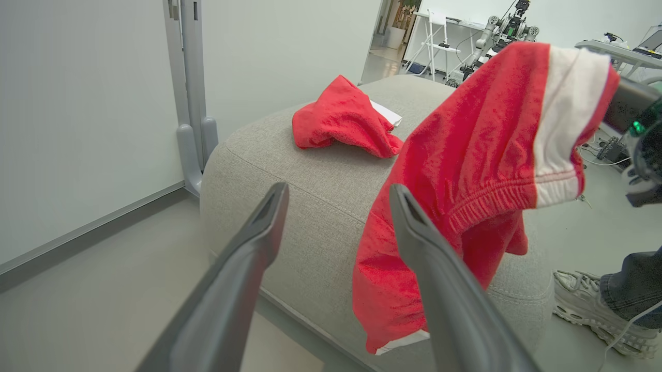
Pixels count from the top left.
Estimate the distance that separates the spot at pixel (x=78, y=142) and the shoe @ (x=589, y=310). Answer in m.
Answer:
About 1.219 m.
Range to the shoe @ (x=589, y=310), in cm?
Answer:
About 61.8 cm.
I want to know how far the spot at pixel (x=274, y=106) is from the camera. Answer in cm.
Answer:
About 86.6 cm.
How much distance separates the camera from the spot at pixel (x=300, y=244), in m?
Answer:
About 0.337 m.
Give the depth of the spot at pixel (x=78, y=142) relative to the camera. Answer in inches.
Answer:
About 17.1 in.
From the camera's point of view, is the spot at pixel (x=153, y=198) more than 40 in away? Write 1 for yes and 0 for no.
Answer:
0
